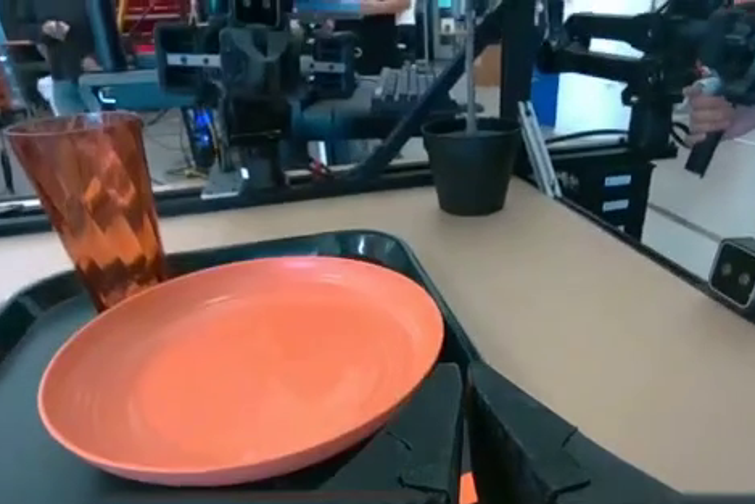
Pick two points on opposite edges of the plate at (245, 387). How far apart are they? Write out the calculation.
Physical size ≈ 23.9 cm
Opposite edges: (39, 412), (443, 332)
Size in pixels = sqrt((443 - 39)^2 + (412 - 332)^2) = 412 px
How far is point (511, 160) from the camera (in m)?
0.625
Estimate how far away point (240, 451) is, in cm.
29.9
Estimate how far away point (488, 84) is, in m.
0.727
